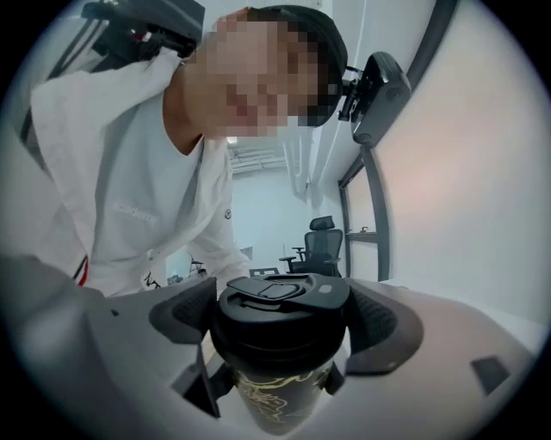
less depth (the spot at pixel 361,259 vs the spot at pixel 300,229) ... the spot at pixel 361,259
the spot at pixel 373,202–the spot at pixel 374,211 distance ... 9 cm
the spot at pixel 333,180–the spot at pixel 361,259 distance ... 130 cm
